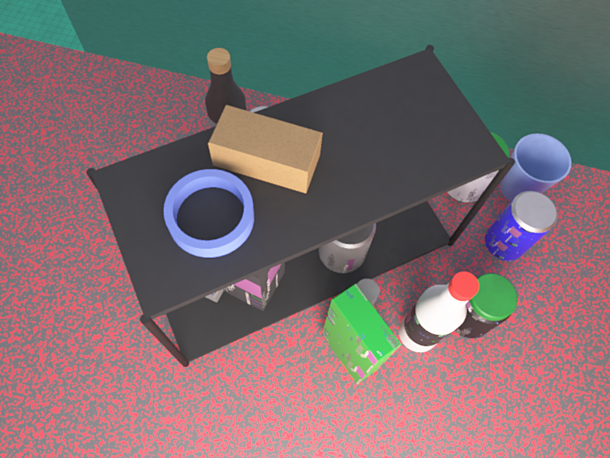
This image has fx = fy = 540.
The box at (358, 333) or the cup at (537, 163), farther from camera?
1) the box
2) the cup
2
The bottle at (438, 312) or the can at (521, 225), farther from camera?
1) the bottle
2) the can
2
The point at (336, 243) or the point at (202, 226), farther from camera?
1) the point at (202, 226)
2) the point at (336, 243)
2
The point at (342, 195) or the point at (354, 441), farther from camera?
1) the point at (342, 195)
2) the point at (354, 441)
2
The point at (377, 230) or the point at (411, 324), farther from camera?
1) the point at (377, 230)
2) the point at (411, 324)
1
